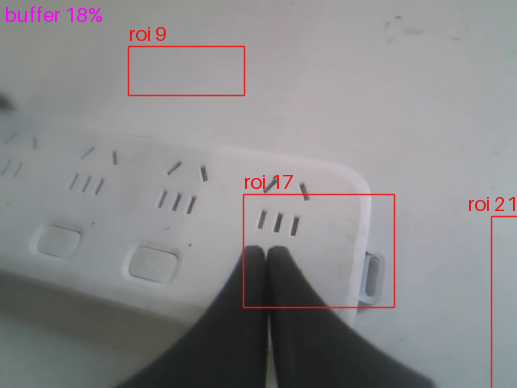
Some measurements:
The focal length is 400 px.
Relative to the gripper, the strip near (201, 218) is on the left.
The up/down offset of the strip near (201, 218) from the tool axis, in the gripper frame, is 0.008 meters up.
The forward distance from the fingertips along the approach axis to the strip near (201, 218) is 0.025 meters.
